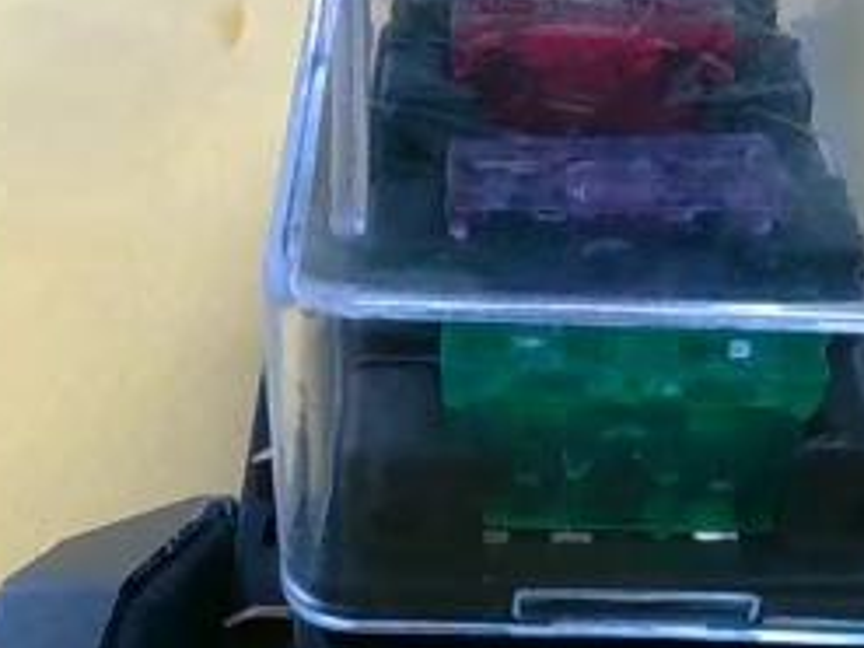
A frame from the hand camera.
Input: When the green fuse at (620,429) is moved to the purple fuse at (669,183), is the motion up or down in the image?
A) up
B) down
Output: A
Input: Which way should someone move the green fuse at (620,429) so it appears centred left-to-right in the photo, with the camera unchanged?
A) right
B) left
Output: B
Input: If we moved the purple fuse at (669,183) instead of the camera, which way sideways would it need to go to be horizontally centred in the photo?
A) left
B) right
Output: A
